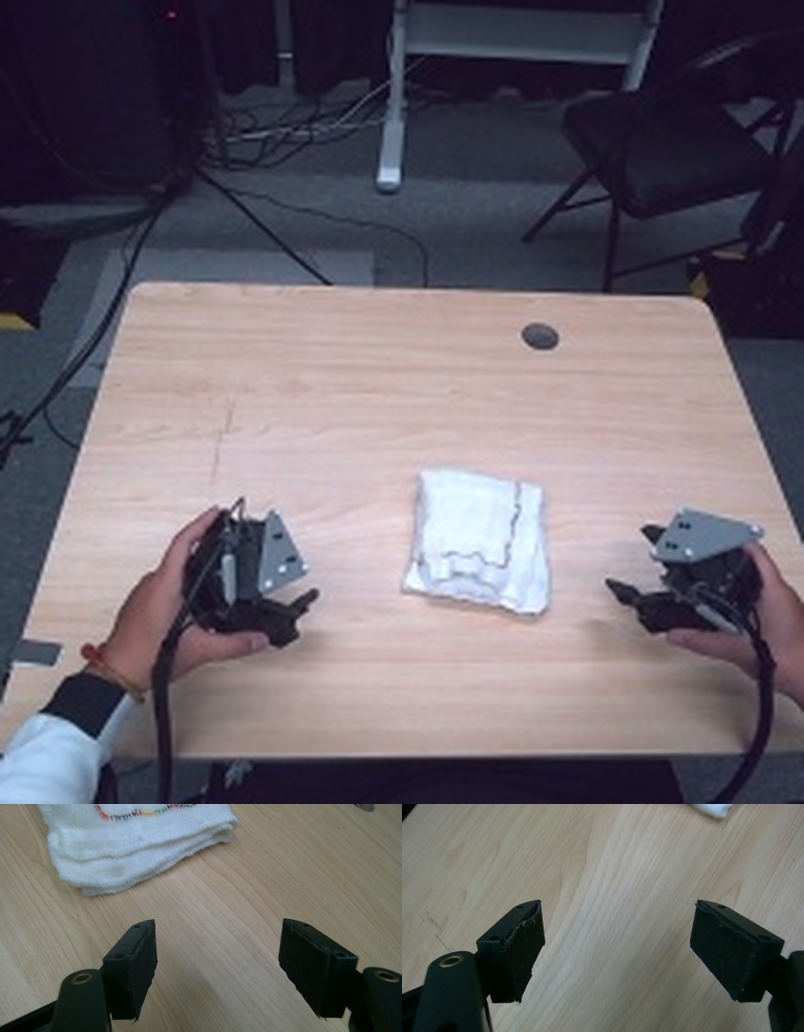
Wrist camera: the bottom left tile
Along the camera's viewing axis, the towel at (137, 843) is 15.0 centimetres out.
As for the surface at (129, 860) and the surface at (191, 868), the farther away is the surface at (191, 868).
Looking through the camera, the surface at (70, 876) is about 13.6 centimetres away.
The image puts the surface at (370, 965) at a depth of 18.1 centimetres.
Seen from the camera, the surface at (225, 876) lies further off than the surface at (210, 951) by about 3.1 centimetres.
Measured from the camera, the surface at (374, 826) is 28.1 centimetres away.
